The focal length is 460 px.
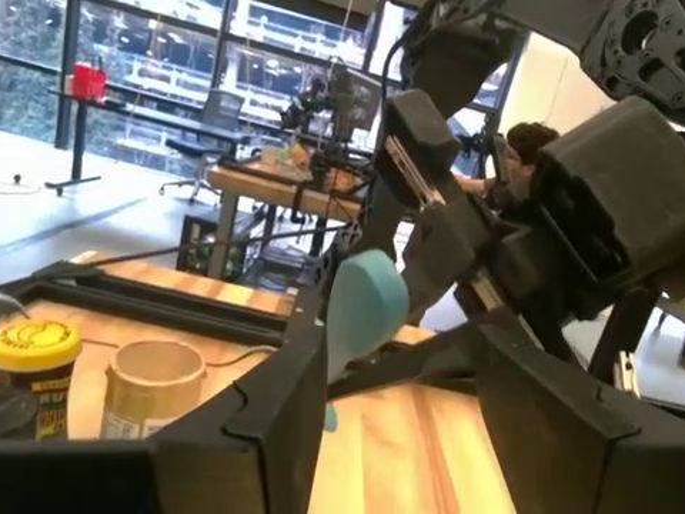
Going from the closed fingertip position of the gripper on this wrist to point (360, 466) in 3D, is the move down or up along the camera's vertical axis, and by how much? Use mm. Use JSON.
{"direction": "down", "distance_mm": 173}

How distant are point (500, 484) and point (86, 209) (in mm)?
3775

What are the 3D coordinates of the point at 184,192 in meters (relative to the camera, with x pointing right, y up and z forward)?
(-1.379, 0.569, 4.130)

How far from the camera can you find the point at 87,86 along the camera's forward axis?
3.62 m

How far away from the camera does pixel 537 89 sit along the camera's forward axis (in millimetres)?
3427

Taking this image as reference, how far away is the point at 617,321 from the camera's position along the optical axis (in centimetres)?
57.4

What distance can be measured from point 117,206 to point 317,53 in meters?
2.04

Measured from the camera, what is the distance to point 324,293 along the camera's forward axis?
0.57 m

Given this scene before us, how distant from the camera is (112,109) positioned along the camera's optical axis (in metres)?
3.88

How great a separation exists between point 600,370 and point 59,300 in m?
0.69

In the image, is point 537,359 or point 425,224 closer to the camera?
point 537,359

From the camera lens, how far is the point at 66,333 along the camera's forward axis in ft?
1.03

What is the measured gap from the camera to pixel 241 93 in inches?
153.07

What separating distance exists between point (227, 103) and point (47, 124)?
5.350 feet

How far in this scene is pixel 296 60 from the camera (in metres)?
3.80

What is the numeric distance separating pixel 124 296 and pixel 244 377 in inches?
23.25

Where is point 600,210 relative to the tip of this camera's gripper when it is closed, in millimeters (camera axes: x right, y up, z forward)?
(60, 34, 24)

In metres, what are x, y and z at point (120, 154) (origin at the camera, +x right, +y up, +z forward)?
(-1.915, 0.882, 4.086)

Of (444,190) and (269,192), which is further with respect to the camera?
(269,192)

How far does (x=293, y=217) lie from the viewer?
194.3 centimetres

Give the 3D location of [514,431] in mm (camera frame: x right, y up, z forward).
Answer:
(32, -32, 83)

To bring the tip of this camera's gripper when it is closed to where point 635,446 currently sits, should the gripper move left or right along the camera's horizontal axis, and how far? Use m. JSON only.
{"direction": "right", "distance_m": 0.020}

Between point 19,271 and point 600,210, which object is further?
point 19,271

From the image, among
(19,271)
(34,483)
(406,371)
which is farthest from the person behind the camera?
(19,271)

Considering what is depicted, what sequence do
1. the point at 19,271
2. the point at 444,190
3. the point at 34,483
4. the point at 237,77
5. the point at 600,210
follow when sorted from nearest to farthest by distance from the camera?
the point at 34,483 → the point at 600,210 → the point at 444,190 → the point at 19,271 → the point at 237,77

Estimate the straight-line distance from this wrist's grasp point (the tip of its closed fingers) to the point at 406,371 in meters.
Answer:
0.07

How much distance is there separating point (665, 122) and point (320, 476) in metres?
0.37
